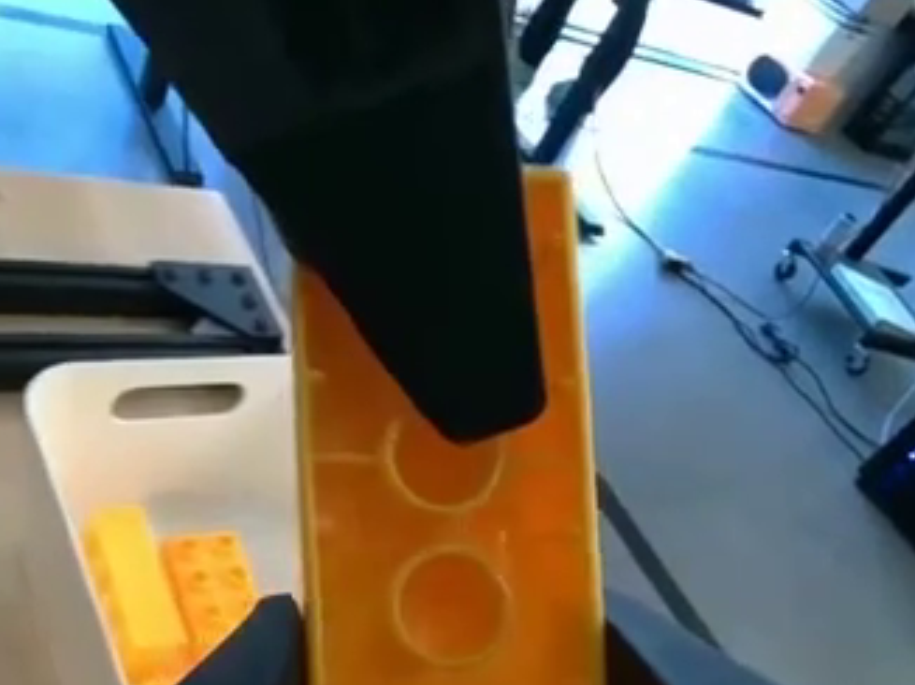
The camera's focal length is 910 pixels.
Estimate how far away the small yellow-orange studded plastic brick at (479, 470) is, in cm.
9.5
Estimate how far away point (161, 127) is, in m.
2.35
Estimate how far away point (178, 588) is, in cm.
35.9
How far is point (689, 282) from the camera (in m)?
3.10
